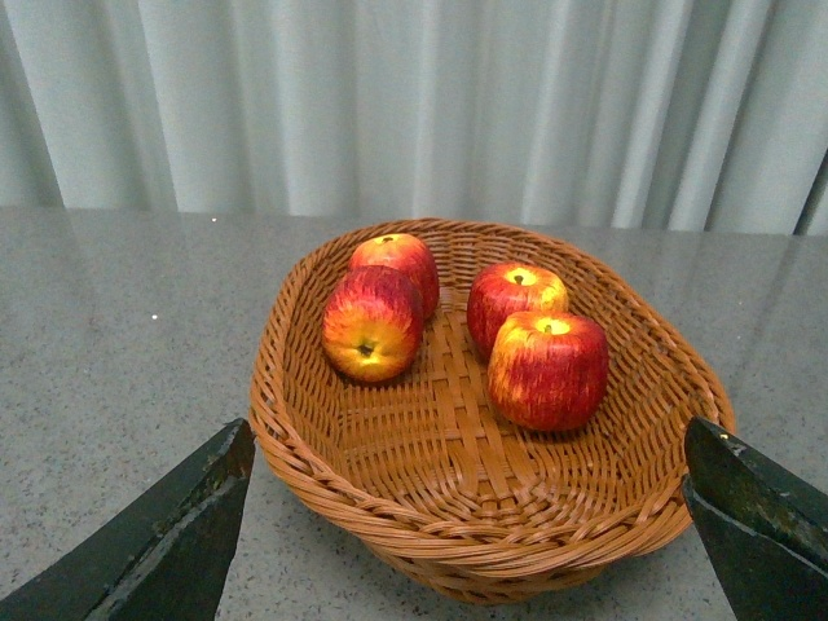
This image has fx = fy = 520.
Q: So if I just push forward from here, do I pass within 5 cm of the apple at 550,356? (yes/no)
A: no
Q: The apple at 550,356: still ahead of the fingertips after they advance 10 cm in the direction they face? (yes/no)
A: yes
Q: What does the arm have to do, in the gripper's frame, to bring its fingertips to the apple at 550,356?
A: right by 6.3 cm, down by 8.4 cm, forward by 14.7 cm
